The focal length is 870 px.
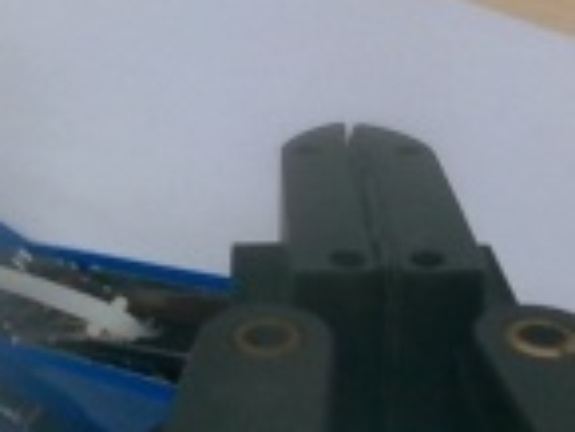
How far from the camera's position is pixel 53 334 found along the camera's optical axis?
0.136 metres

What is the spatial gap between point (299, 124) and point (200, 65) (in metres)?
0.041

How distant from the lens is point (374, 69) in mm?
264

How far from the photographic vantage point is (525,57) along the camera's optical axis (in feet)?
0.897

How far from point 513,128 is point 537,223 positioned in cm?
3.9

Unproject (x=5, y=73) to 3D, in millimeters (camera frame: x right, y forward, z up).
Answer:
(-84, 252, 43)

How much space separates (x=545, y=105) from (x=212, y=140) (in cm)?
10.0

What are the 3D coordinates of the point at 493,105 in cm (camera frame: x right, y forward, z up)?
(6.1, 25.4, 3.3)

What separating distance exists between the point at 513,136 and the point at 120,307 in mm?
146

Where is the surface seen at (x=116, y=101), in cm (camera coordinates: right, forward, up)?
(-4.9, 24.5, 3.3)

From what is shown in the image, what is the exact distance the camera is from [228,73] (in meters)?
0.257

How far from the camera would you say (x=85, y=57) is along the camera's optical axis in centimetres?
25.9

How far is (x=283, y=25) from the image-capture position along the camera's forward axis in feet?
0.914

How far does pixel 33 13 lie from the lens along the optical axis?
0.277m

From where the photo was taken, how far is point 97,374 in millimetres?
133

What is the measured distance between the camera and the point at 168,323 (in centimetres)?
12.7
